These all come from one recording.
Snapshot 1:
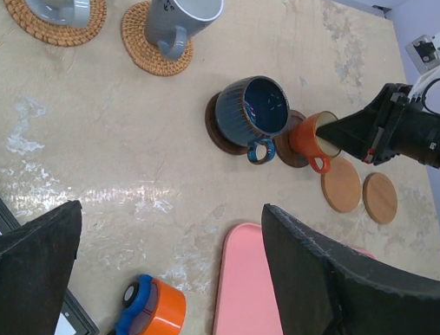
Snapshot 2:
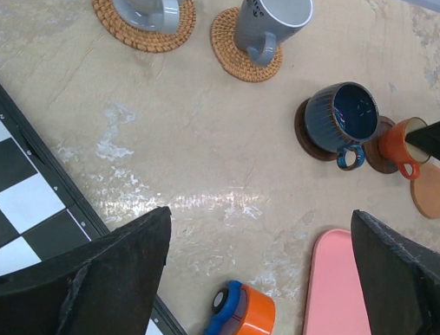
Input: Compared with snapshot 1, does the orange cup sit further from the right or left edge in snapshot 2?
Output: Left
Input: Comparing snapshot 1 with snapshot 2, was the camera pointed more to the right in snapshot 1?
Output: Yes
